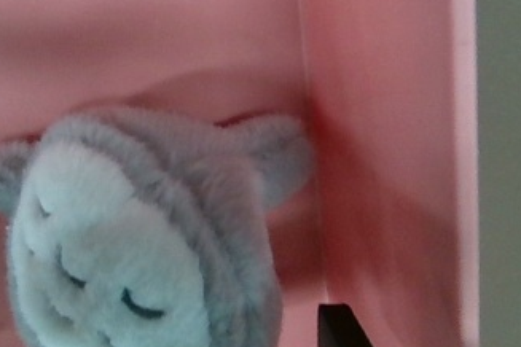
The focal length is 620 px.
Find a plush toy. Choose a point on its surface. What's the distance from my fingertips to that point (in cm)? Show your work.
Where the fingertips would meet: at (136, 317), depth ≈ 16.4 cm
Plush toy: at (147, 304), depth ≈ 15.0 cm
Forward = object depth - fingertip depth = 15.0 - 16.4 = -1.4 cm
Right of the fingertips ≈ 0.3 cm
Down from the fingertips ≈ -0.8 cm
Straight-line distance = √(forward² + right² + down²) = √((-1.4)² + 0.3² + (-0.8)²) = 1.6 cm
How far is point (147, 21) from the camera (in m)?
0.201
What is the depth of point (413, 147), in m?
0.129
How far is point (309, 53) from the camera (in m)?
0.200
